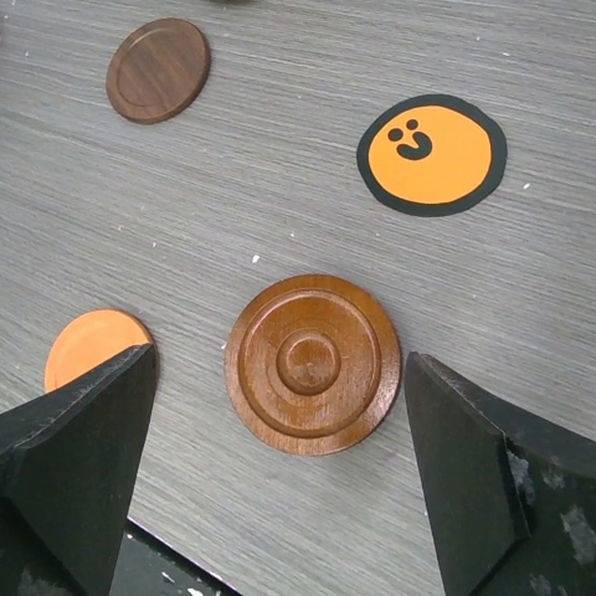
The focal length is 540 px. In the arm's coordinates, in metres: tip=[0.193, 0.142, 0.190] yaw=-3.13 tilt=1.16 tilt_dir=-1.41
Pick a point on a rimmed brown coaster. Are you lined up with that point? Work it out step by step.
Rimmed brown coaster: pixel (314, 347)
Going straight down, the gripper lands at: (376, 401)
Offset right in the picture ≈ -0.037 m
Offset up in the picture ≈ 0.033 m
Picture right, in the arm's axes = (cos(yaw), sin(yaw)) = (cos(-3.13), sin(-3.13)) = (-1.000, -0.012)
Picture up, in the arm's axes = (-sin(yaw), cos(yaw)) = (0.012, -1.000)
Move = offset right × picture right + offset up × picture up = -0.037 × (-1.000, -0.012) + 0.033 × (0.012, -1.000) = (0.037, -0.033) m
New position = tip + move = (0.193, 0.142) + (0.037, -0.033) = (0.230, 0.109) m
Length of the move = √(0.037² + (-0.033)²) = 0.050 m
Lined up (within 0.02 m)? 0.050 ≥ 0.02, so no
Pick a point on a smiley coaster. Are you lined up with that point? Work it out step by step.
Smiley coaster: pixel (431, 149)
Going straight down, the gripper lands at: (376, 401)
Offset right in the picture ≈ 0.041 m
Offset up in the picture ≈ 0.156 m
Picture right, in the arm's axes = (cos(yaw), sin(yaw)) = (cos(-3.13), sin(-3.13)) = (-1.000, -0.012)
Picture up, in the arm's axes = (-sin(yaw), cos(yaw)) = (0.012, -1.000)
Move = offset right × picture right + offset up × picture up = 0.041 × (-1.000, -0.012) + 0.156 × (0.012, -1.000) = (-0.039, -0.156) m
New position = tip + move = (0.193, 0.142) + (-0.039, -0.156) = (0.154, -0.014) m
Length of the move = √((-0.039)² + (-0.156)²) = 0.161 m
Lined up (within 0.02 m)? 0.161 ≥ 0.02, so no
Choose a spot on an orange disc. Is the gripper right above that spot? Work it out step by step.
Orange disc: pixel (106, 332)
Going straight down, the gripper lands at: (376, 401)
Offset right in the picture ≈ -0.187 m
Offset up in the picture ≈ 0.051 m
Picture right, in the arm's axes = (cos(yaw), sin(yaw)) = (cos(-3.13), sin(-3.13)) = (-1.000, -0.012)
Picture up, in the arm's axes = (-sin(yaw), cos(yaw)) = (0.012, -1.000)
Move = offset right × picture right + offset up × picture up = -0.187 × (-1.000, -0.012) + 0.051 × (0.012, -1.000) = (0.188, -0.049) m
New position = tip + move = (0.193, 0.142) + (0.188, -0.049) = (0.381, 0.093) m
Length of the move = √(0.188² + (-0.049)²) = 0.194 m
Lined up (within 0.02 m)? 0.194 ≥ 0.02, so no
